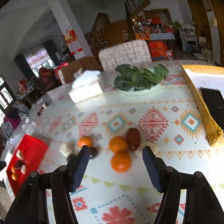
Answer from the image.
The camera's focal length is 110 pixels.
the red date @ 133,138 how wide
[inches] about 1.2 in
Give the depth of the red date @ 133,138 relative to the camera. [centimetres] about 19.3 cm
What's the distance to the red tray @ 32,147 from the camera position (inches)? about 13.1 in
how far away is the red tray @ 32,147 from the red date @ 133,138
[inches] about 16.3 in
